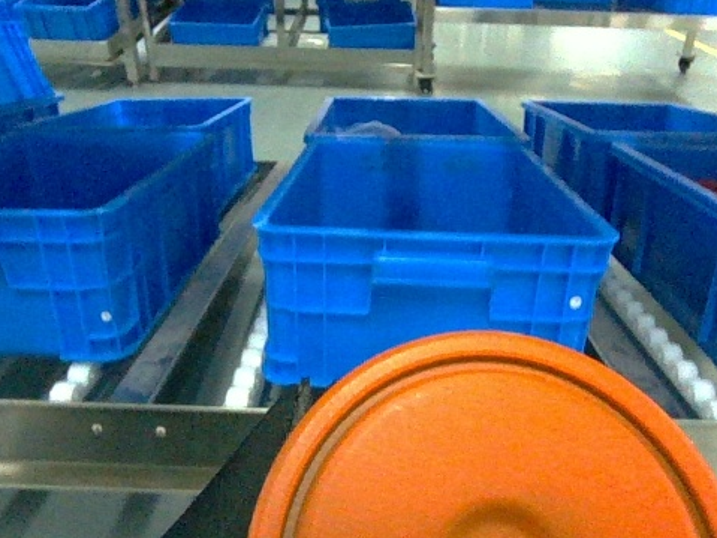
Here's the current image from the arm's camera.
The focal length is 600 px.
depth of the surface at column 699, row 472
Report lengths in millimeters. approximately 68 millimeters
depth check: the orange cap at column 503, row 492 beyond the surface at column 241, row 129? no
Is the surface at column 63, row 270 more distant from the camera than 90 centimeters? no
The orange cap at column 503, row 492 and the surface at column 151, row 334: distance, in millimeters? approximately 642 millimeters
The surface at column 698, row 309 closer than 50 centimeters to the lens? no
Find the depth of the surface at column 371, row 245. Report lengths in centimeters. approximately 51.4 centimeters
